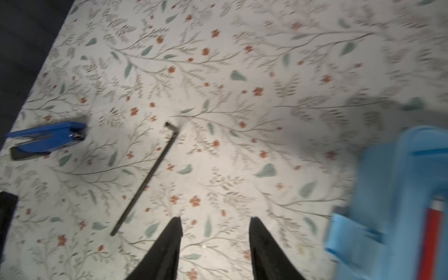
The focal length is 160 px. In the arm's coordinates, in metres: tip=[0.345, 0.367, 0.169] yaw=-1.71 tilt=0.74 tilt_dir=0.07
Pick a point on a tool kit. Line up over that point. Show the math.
Tool kit: pixel (399, 194)
Where the gripper would land: (233, 197)
Gap right in the image ≈ 0.164 m
Gap up in the image ≈ 0.012 m
Image right, in the arm's axes = (cos(yaw), sin(yaw)) = (cos(-1.71), sin(-1.71)) = (-0.139, -0.990)
Image up, in the arm's axes = (-sin(yaw), cos(yaw)) = (0.990, -0.139)
Move = gap right × image right + gap up × image up = 0.164 × (-0.139, -0.990) + 0.012 × (0.990, -0.139) = (-0.011, -0.164) m
Goal = tip + move = (0.345, 0.367) + (-0.011, -0.164) = (0.334, 0.203) m
Distance to move = √((-0.011)² + (-0.164)²) = 0.164 m
Lined up already (within 0.02 m)? 0.164 ≥ 0.02, so no
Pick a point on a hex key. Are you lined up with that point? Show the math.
Hex key: pixel (145, 181)
Where the gripper would land: (233, 197)
Gap right in the image ≈ -0.149 m
Gap up in the image ≈ 0.023 m
Image right, in the arm's axes = (cos(yaw), sin(yaw)) = (cos(-1.71), sin(-1.71)) = (-0.139, -0.990)
Image up, in the arm's axes = (-sin(yaw), cos(yaw)) = (0.990, -0.139)
Move = gap right × image right + gap up × image up = -0.149 × (-0.139, -0.990) + 0.023 × (0.990, -0.139) = (0.043, 0.144) m
Goal = tip + move = (0.345, 0.367) + (0.043, 0.144) = (0.388, 0.511) m
Distance to move = √(0.043² + 0.144²) = 0.150 m
Lined up (within 0.02 m)? 0.150 ≥ 0.02, so no
